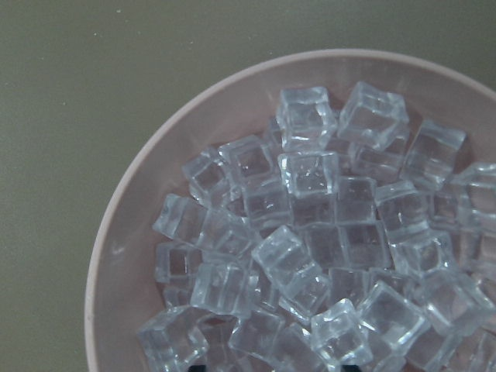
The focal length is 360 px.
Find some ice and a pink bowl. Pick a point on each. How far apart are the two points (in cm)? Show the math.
Ice: at (373, 118), depth ≈ 16.4 cm
Pink bowl: at (233, 108), depth ≈ 16.3 cm
Gap across the image ≈ 6.4 cm
Depth gap = 16.4 - 16.3 = 0.1 cm
Distance = √(gap across the image² + depth gap²) = √(6.4² + 0.1²) = 6.4 cm
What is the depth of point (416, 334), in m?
0.161
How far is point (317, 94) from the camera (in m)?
0.166
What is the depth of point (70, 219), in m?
0.243
